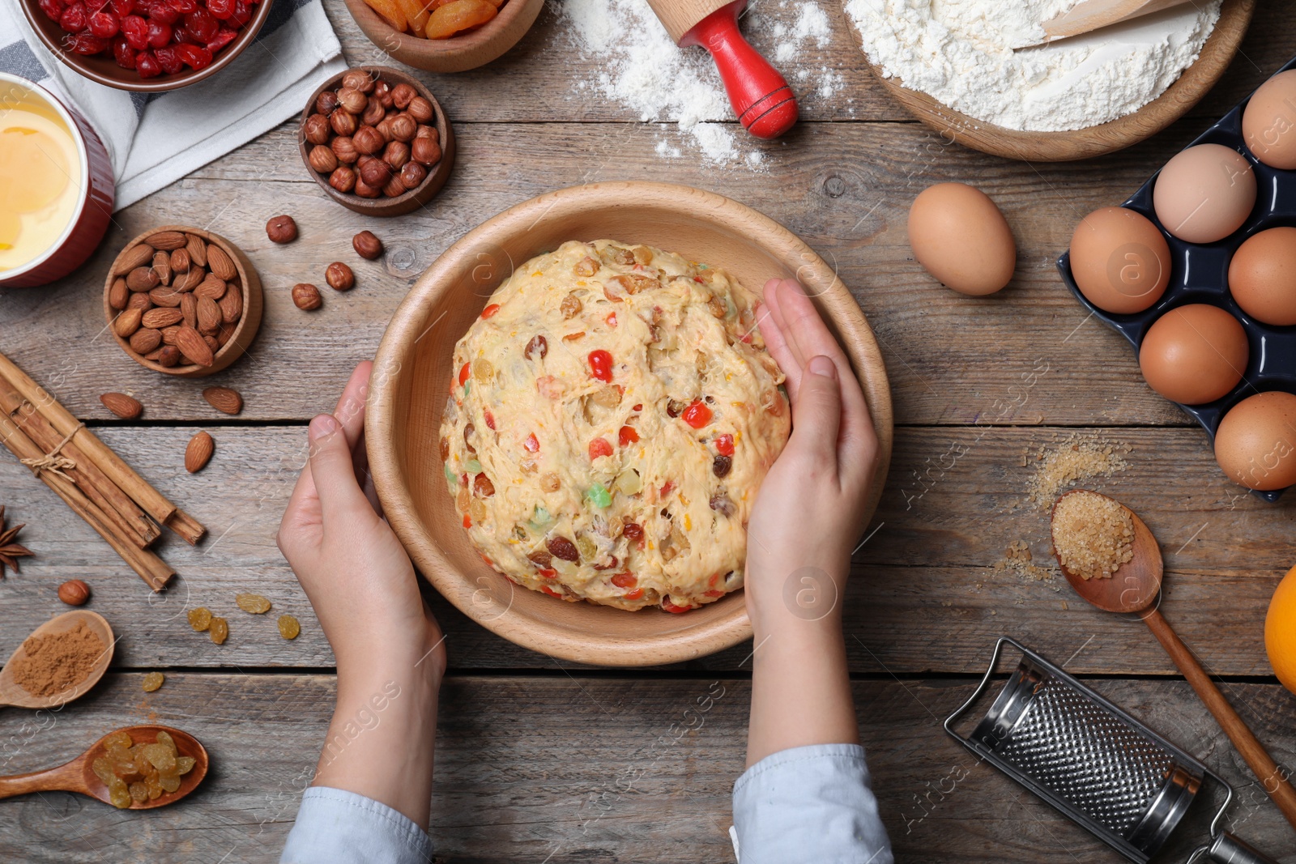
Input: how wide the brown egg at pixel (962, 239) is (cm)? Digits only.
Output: 4.8
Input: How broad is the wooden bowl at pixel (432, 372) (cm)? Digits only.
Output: 24.0
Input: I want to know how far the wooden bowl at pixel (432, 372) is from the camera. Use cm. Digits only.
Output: 52.6
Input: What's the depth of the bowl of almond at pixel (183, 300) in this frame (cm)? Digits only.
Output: 55.3
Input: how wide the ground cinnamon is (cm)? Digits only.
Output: 3.2
